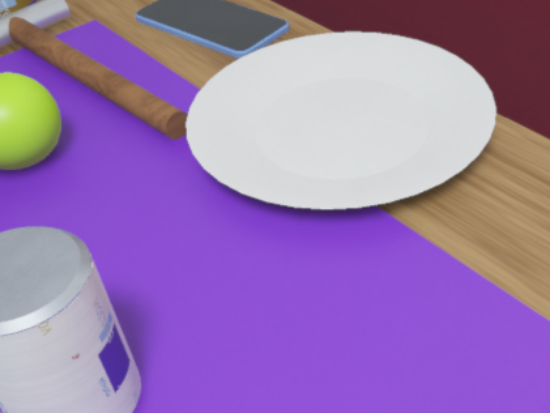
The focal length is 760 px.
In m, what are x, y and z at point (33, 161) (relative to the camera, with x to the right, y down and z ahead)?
(-0.187, -0.034, 0.625)

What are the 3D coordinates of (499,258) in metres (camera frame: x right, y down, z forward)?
(0.153, 0.035, 0.504)

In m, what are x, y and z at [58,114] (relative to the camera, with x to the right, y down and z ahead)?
(-0.170, -0.072, 0.632)

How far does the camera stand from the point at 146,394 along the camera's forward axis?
0.46 m

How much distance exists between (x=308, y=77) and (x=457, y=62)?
0.13m

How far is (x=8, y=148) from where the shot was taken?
604mm

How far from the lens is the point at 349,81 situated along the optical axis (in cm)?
68.4

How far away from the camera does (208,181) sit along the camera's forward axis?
0.60 meters

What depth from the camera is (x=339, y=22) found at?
125.6cm

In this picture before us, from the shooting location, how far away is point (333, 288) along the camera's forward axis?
0.50 meters

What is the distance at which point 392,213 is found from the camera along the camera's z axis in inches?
21.72

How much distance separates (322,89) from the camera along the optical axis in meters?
0.68

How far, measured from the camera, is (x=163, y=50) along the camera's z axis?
77.1 cm
